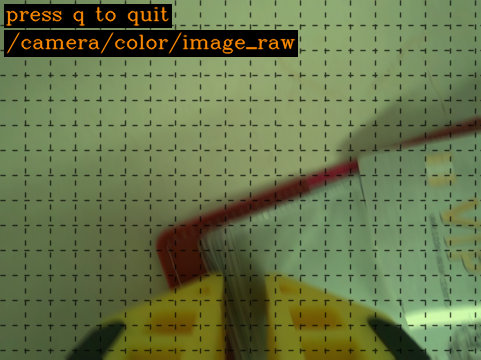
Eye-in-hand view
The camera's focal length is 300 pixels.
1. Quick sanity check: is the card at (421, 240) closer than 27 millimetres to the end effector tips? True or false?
false
